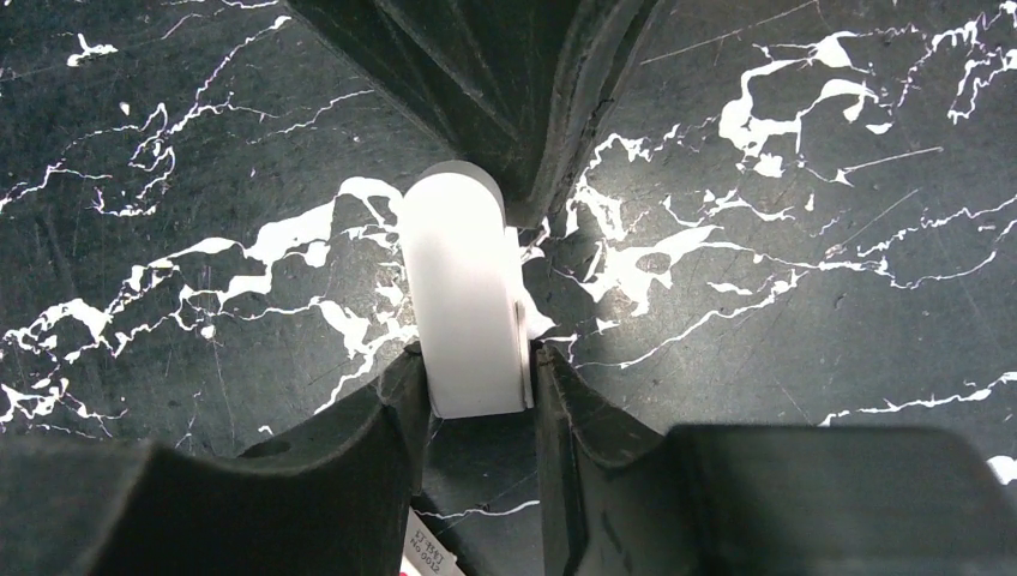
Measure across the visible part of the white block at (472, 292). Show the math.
Actual size ≈ 6.4 cm
Edge pixels: (446, 161), (496, 414)
Size in the image = sqrt((496 - 446)^2 + (414 - 161)^2) = 258 px
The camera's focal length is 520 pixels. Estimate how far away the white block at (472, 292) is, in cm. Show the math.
Depth = focal length * actual size / size in the image = 520 * 6.4 / 258 = 12.9 cm
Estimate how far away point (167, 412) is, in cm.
16.5
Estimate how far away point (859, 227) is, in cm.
14.4
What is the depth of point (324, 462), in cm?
6.4
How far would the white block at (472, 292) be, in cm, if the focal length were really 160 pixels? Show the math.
Depth = focal length * actual size / size in the image = 160 * 6.4 / 258 = 4.0 cm
